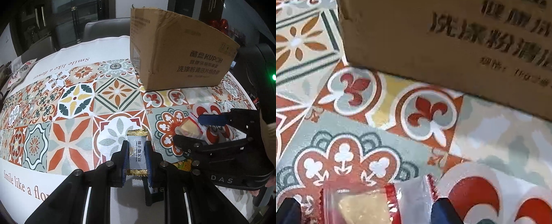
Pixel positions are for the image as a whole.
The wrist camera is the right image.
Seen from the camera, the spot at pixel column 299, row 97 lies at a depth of 160 millimetres.
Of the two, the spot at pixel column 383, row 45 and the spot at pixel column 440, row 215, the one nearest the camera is the spot at pixel column 440, row 215.
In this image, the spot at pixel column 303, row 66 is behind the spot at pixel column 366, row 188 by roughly 44 millimetres.
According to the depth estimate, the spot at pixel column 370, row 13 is 126 millimetres from the camera.
